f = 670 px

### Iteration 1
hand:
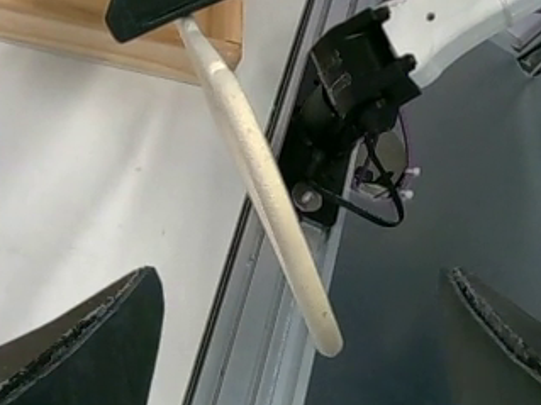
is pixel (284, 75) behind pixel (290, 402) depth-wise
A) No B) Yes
B
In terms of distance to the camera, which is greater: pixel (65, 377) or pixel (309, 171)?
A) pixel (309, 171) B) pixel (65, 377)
A
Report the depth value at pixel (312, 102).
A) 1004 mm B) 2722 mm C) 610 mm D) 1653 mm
C

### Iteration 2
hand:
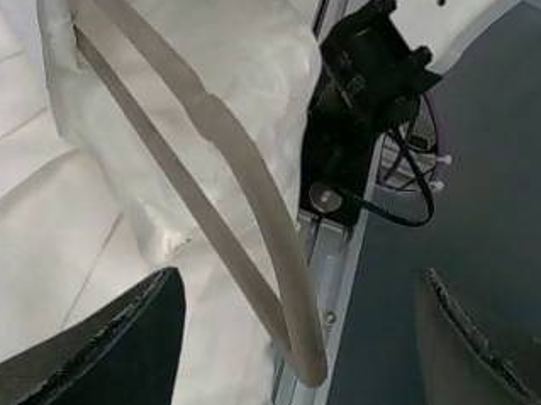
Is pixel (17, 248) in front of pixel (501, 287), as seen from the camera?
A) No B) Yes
B
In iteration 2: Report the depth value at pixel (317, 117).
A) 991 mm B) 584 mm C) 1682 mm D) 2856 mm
B
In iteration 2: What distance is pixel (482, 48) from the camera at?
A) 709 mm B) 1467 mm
A
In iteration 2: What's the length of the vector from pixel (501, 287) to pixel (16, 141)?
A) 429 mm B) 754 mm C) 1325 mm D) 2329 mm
A
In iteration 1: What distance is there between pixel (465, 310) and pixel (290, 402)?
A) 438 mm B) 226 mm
A
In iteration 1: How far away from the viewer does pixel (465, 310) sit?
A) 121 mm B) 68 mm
A
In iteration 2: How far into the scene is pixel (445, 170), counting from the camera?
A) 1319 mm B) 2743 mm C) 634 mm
C
